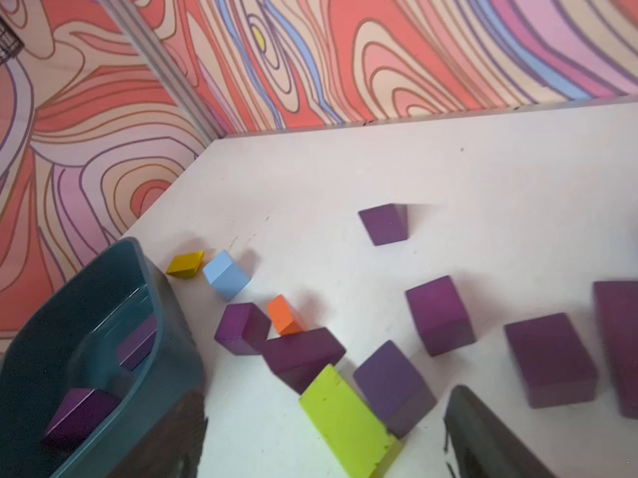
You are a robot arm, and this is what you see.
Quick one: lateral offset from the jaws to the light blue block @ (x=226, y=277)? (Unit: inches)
Roughly 3.9 inches left.

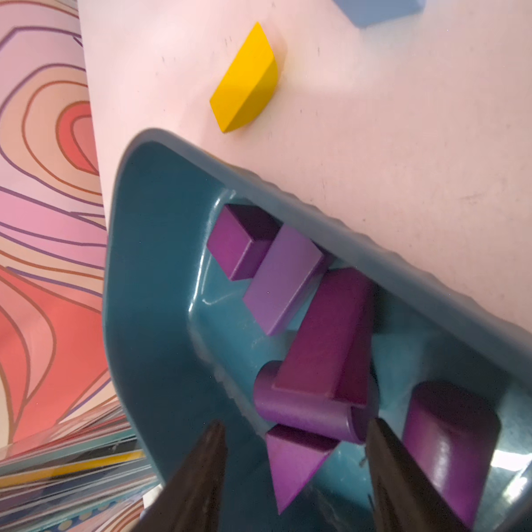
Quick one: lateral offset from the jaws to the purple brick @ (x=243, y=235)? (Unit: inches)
Roughly 1.2 inches left.

